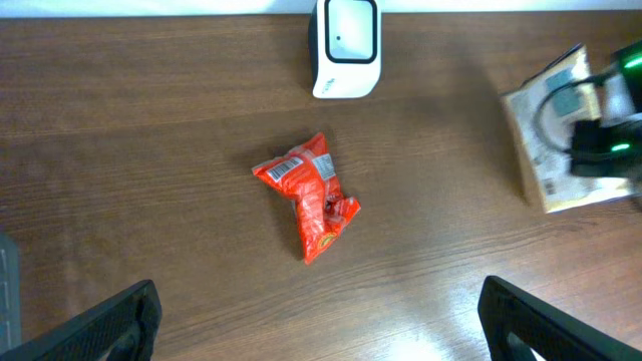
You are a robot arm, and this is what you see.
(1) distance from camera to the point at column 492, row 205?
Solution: Approx. 21.3 in
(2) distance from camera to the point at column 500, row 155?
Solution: Approx. 22.1 in
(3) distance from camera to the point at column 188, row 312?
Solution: Approx. 15.6 in
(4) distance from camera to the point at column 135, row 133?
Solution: Approx. 16.1 in
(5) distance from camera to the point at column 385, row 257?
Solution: Approx. 18.7 in
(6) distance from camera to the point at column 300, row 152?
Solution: Approx. 16.7 in
